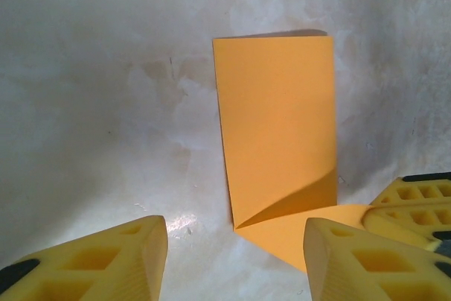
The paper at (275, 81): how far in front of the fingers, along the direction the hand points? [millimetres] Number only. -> 89
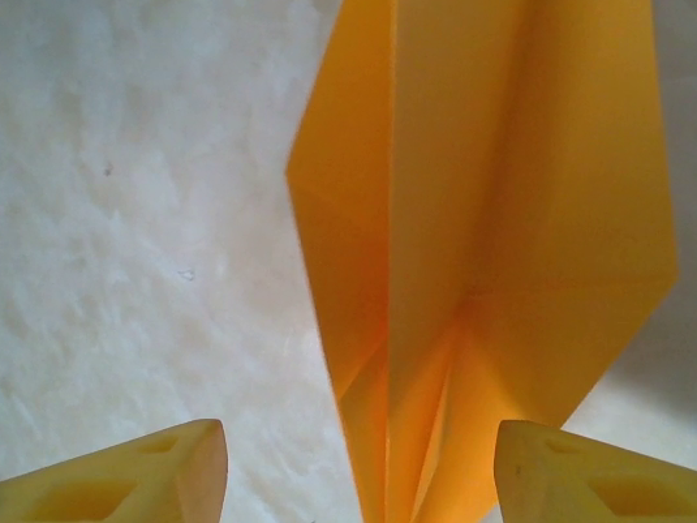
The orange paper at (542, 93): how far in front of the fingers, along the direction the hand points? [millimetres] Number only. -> 35
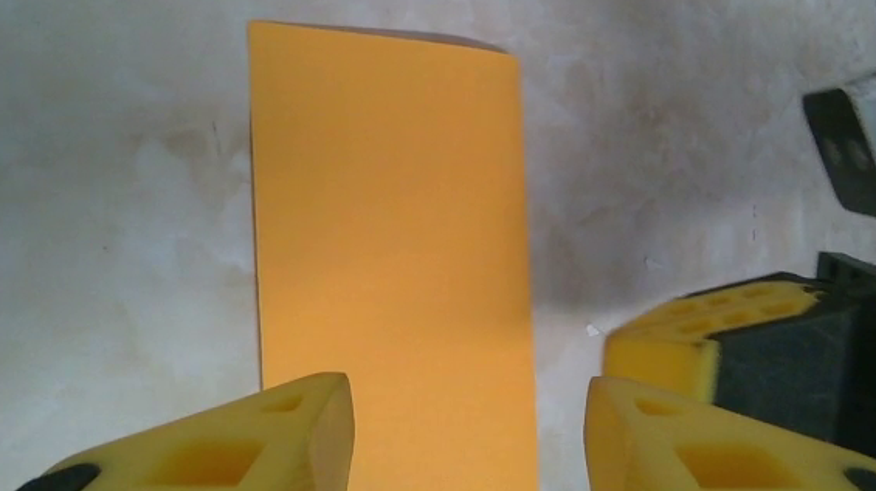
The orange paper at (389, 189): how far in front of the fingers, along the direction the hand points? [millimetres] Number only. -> 96
